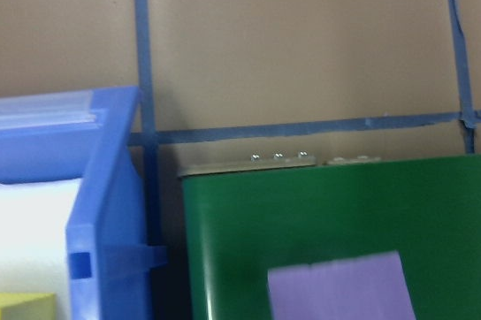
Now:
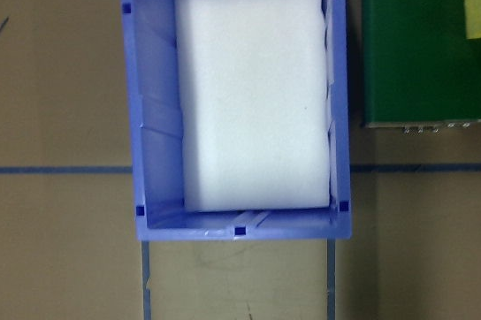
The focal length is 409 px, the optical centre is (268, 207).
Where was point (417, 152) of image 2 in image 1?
out of view
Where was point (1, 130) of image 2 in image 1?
out of view
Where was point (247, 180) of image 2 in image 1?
out of view
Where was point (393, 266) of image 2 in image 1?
out of view
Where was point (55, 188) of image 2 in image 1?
out of view
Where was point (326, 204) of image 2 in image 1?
out of view
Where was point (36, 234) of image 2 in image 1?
out of view
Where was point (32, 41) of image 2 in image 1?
out of view
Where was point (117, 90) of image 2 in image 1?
out of view
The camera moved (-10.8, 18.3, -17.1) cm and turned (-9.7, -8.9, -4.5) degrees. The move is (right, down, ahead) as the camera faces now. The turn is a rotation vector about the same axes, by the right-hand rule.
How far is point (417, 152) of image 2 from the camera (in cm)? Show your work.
Match in image 1: out of view, so can't triangulate
Depth: about 50.4 cm
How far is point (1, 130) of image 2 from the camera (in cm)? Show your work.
Match in image 1: out of view, so can't triangulate
Depth: about 56.9 cm
